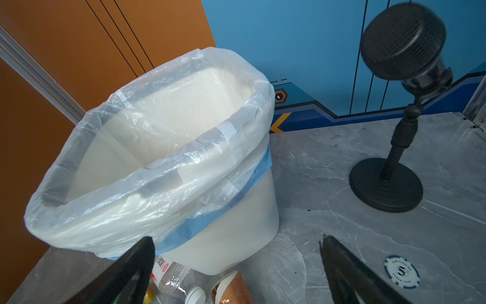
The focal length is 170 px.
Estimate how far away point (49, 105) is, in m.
0.60
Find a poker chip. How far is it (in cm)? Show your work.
Location: (401, 271)
Edge pixels: (392, 281), (410, 262)
Apparent size = √((410 - 392)² + (281 - 262)²) = 26 px
Actual size ≈ 4.1 cm
Depth = focal length × actual size / apparent size = 170 × 4.1 / 26 = 26.8 cm
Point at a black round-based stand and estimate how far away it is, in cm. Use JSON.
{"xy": [386, 184], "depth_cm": 33.1}
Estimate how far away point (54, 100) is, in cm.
60.3
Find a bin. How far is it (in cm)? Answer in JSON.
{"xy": [250, 210], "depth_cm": 23.0}
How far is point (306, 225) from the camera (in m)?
0.34
